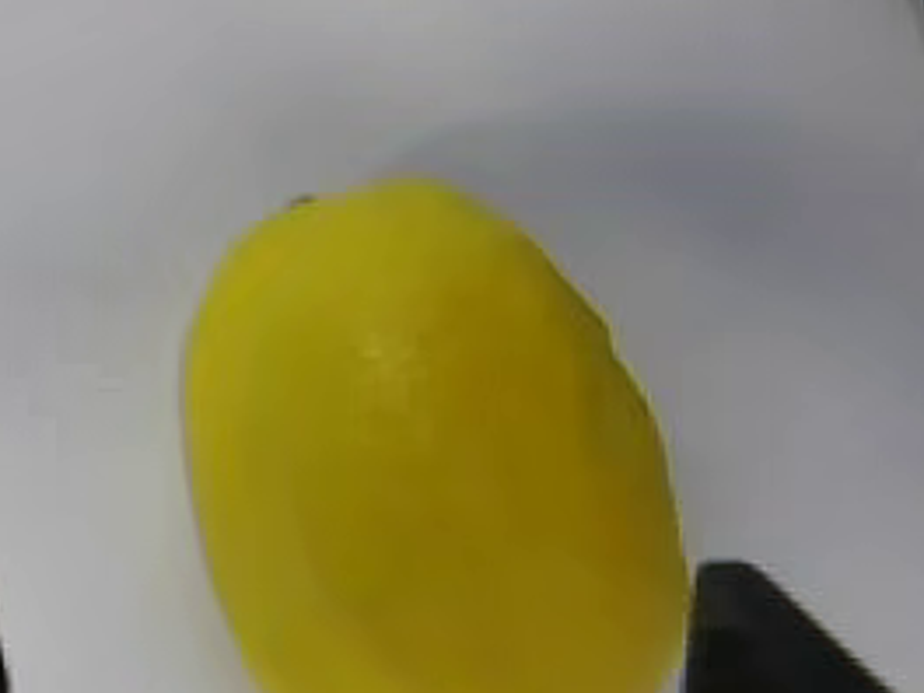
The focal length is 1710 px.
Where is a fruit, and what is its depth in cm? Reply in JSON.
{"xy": [435, 498], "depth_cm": 16.8}
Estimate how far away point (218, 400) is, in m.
0.186
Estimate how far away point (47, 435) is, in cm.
21.6
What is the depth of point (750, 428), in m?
0.232
